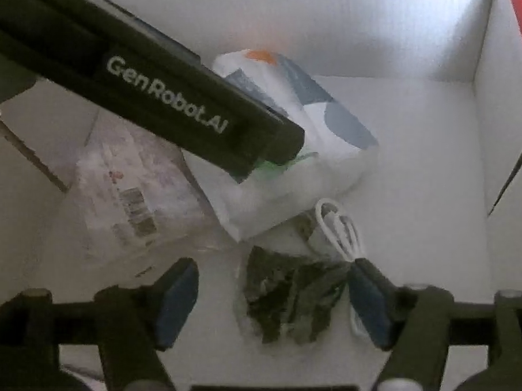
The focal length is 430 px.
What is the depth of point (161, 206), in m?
0.215
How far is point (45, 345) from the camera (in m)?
0.067
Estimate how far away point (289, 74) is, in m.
0.228
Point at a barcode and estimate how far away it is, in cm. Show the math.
Pixel: (132, 199)
Edge pixels: (127, 190), (148, 235)
Span in pixels = sqrt((148 - 127)^2 + (235 - 190)^2) = 50 px
Physical span ≈ 2.6 cm
Distance = focal length * physical span / span in pixels = 430 * 2.6 / 50 = 22.4 cm
